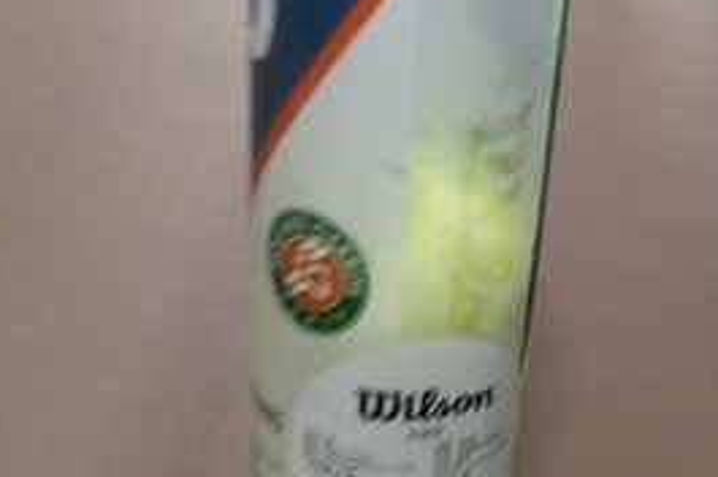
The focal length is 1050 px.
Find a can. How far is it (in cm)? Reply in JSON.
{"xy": [399, 193], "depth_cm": 21.6}
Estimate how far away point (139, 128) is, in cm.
62.4
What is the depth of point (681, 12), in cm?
100.6
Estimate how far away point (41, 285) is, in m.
0.450
